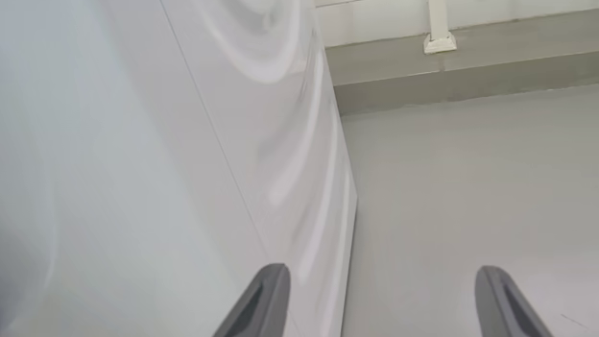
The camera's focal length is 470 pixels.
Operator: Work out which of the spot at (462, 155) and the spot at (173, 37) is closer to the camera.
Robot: The spot at (173, 37)
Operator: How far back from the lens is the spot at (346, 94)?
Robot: 42.2 inches
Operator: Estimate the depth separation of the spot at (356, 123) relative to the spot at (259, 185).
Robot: 27.4 inches
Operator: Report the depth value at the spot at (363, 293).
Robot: 24.6 inches
